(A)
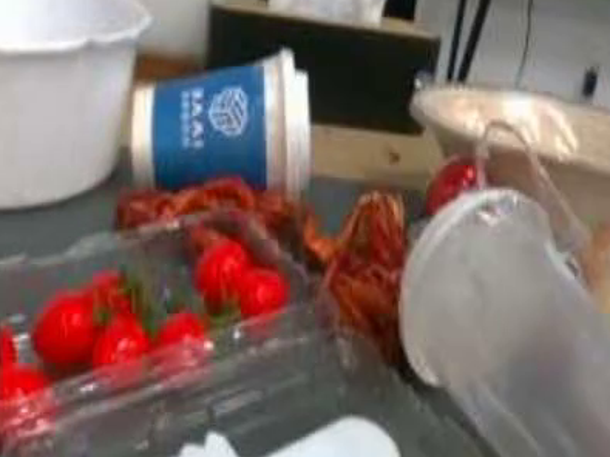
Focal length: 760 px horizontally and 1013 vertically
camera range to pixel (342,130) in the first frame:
743 millimetres
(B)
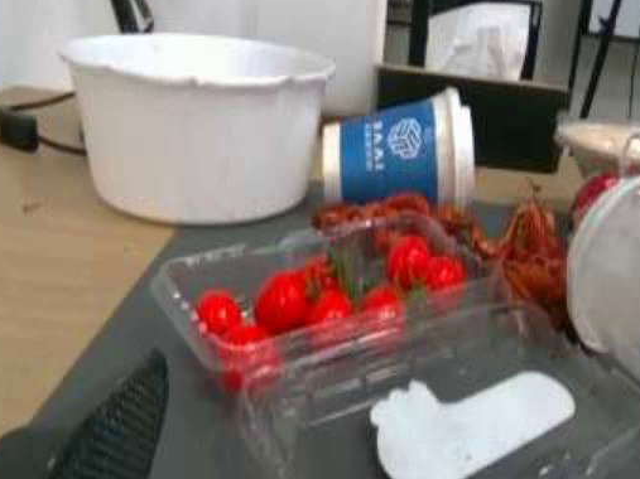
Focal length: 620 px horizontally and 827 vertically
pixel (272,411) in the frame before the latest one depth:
347 millimetres
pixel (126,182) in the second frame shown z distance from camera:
478 millimetres
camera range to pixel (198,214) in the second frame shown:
479 millimetres
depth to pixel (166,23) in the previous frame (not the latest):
773 millimetres
